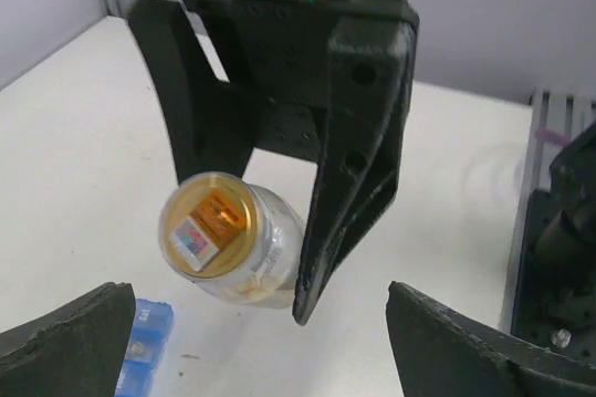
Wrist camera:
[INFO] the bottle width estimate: 0.06 m
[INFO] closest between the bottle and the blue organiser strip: the bottle
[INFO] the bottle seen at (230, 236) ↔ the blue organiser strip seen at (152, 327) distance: 0.24 m
